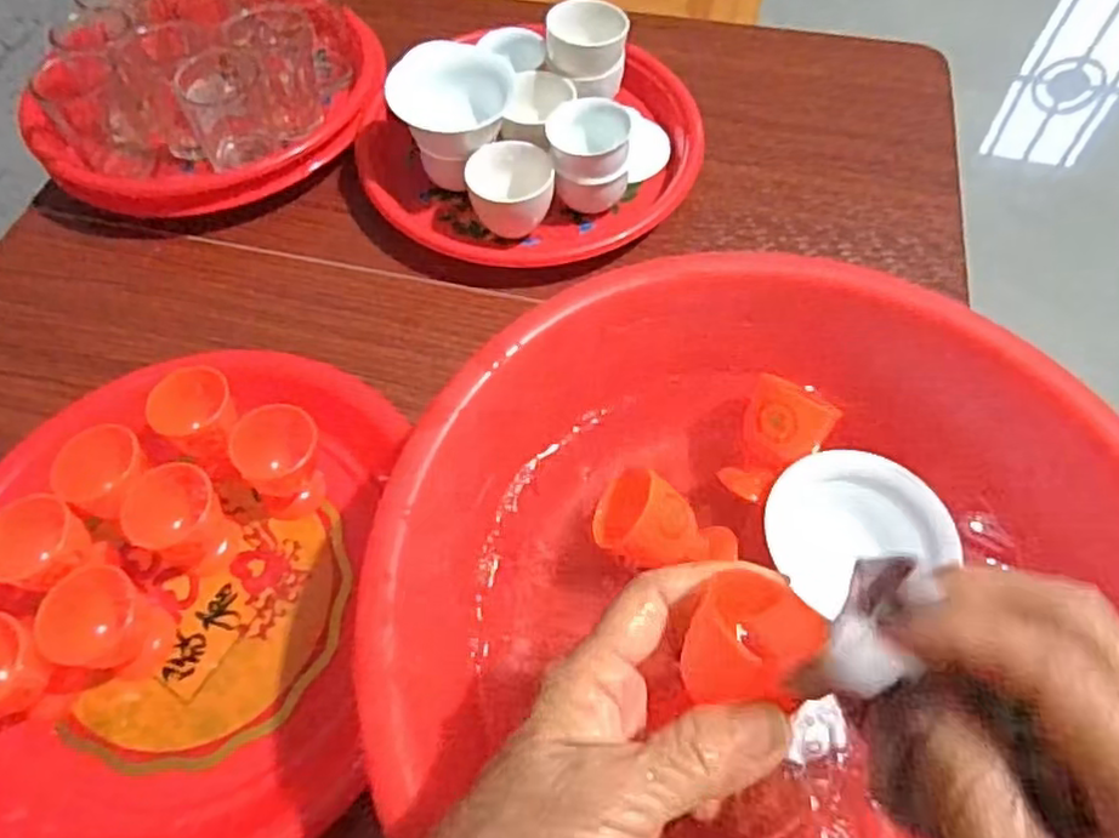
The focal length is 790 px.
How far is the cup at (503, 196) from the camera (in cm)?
52.8
